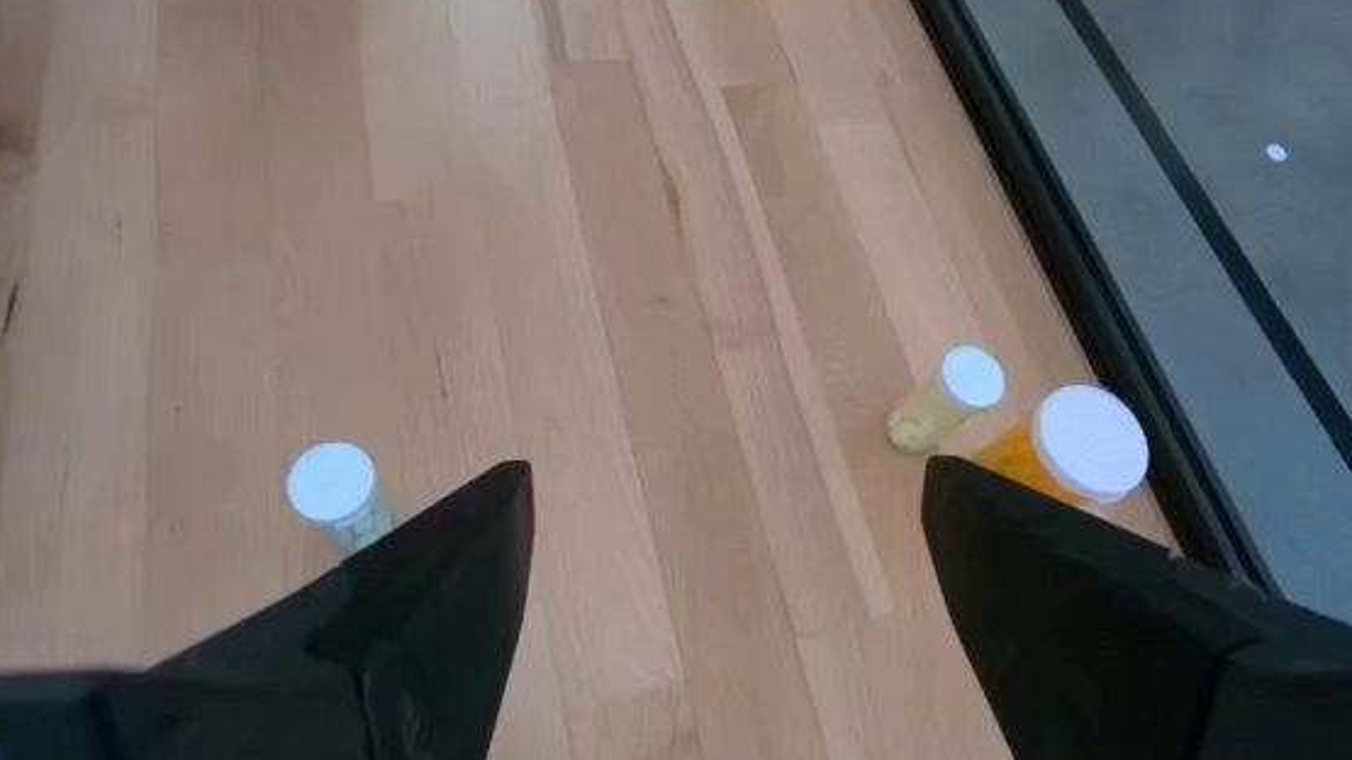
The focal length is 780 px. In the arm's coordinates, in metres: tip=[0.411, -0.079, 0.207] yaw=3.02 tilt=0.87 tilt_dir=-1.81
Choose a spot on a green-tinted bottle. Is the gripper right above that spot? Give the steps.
Green-tinted bottle: at (332, 488)
Going straight down, the gripper lands at: (616, 684)
Error right in the image ≈ -0.100 m
Error up in the image ≈ 0.048 m
Image right, in the arm's axes = (cos(yaw), sin(yaw)) = (cos(3.02), sin(3.02)) = (-0.993, 0.121)
Image up, in the arm's axes = (-sin(yaw), cos(yaw)) = (-0.121, -0.993)
Move = error right × image right + error up × image up = -0.100 × (-0.993, 0.121) + 0.048 × (-0.121, -0.993) = (0.093, -0.060) m
New position = tip + move = (0.411, -0.079) + (0.093, -0.060) = (0.504, -0.139) m
Length of the move = √(0.093² + (-0.060)²) = 0.111 m
Lined up (within 0.02 m)? 0.111 ≥ 0.02, so no
